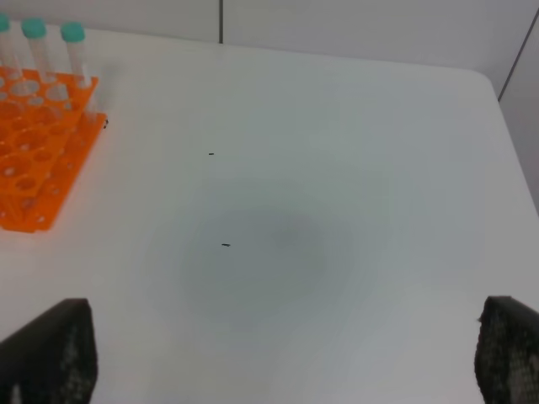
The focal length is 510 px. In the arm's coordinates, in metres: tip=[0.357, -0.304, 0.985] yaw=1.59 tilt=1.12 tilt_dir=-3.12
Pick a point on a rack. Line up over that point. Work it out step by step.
Rack: at (38, 167)
Spot straight below the gripper: below the picture
Offset right in the picture ≈ -0.206 m
Offset up in the picture ≈ 0.267 m
Picture right, in the arm's axes = (cos(yaw), sin(yaw)) = (cos(1.59), sin(1.59)) = (-0.019, 1.000)
Picture up, in the arm's axes = (-sin(yaw), cos(yaw)) = (-1.000, -0.019)
Move = offset right * picture right + offset up * picture up = -0.206 * (-0.019, 1.000) + 0.267 * (-1.000, -0.019) = (-0.263, -0.211) m
Goal = tip + move = (0.357, -0.304) + (-0.263, -0.211) = (0.094, -0.515) m
Distance to move = sqrt((-0.263)^2 + (-0.211)^2) = 0.337 m
Lined up before the move (within 0.02 m)? 0.337 >= 0.02, so no
